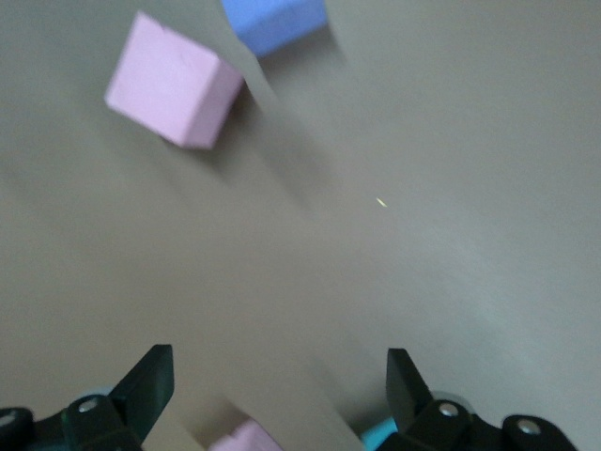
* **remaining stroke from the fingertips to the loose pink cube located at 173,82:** 9cm
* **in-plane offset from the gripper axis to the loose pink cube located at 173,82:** Left 7cm; up 15cm
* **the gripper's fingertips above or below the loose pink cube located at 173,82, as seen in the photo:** Below
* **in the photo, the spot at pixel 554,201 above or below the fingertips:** Above
